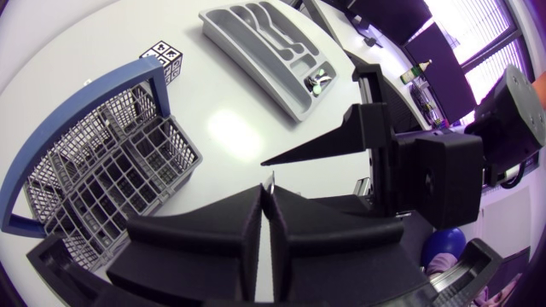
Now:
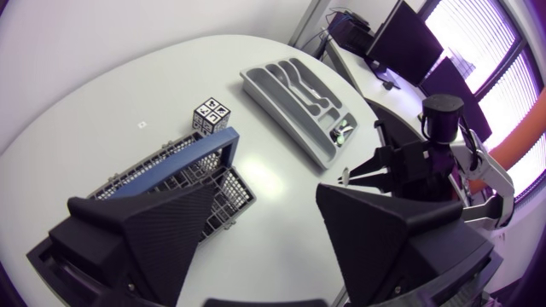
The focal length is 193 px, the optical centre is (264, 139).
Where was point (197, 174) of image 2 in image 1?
[126, 129]
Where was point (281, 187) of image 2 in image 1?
[245, 144]
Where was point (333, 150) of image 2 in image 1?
[308, 100]
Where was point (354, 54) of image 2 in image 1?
[334, 7]
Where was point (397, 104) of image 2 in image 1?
[379, 61]
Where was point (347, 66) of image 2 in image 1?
[326, 18]
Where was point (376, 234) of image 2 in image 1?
on the gripper
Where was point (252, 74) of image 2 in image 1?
[213, 16]
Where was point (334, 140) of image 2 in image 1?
[310, 89]
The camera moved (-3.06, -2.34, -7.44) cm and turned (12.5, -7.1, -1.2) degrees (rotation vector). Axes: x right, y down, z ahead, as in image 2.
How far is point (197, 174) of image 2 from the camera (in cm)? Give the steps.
Same point in image 1: (126, 129)
Lens distortion: too large to triangulate
Depth ≈ 26.2 cm
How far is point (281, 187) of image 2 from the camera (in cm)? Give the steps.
Same point in image 1: (245, 144)
Lens distortion: small
With the camera's turn undone = (245, 144) rotated by (-12.5, 7.1, 1.2) degrees = (268, 187)
Parallax in x = 268 − 281 = -13 px
Pixels from centre = 268 − 264 = 4 px
Depth = (focal length × move right − pixels from centre × move ahead) / parallax = (193 × (-3.06) − 4 × (-7.44)) / (-13) = (-590.58 − (-29.76)) / (-13) = -560.82 / (-13) = 43.1 cm
